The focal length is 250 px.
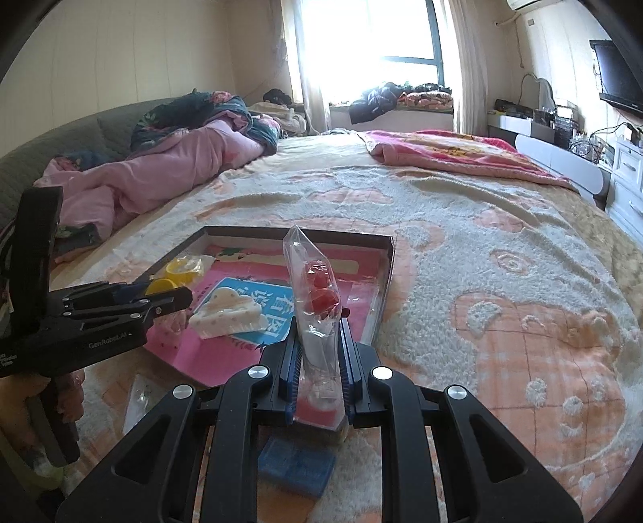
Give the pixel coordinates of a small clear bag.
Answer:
[141, 394]

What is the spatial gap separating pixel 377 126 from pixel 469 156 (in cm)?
194.0

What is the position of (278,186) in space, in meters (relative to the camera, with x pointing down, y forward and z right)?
(-0.199, 0.608, -0.104)

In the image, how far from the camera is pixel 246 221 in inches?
18.27

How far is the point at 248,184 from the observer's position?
67.5cm

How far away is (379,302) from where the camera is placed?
23.0cm

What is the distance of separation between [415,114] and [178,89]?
2358mm

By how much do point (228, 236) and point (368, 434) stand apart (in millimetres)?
331

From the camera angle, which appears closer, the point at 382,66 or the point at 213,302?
the point at 213,302

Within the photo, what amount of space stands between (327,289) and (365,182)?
0.491 metres

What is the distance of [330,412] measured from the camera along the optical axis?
0.147 metres

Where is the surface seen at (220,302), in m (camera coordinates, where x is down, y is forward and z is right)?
(0.037, 0.225, -0.096)

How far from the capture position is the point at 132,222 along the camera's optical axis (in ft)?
1.960

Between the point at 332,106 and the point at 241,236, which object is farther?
the point at 332,106

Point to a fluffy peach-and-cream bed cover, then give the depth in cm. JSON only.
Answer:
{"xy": [523, 282], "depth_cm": 22.4}

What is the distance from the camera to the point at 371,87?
222.7 cm

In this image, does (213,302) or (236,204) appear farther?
(236,204)

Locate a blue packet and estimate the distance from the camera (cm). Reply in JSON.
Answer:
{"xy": [297, 467], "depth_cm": 10.3}

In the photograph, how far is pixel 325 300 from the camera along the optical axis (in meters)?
0.114

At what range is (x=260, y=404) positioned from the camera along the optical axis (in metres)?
0.065
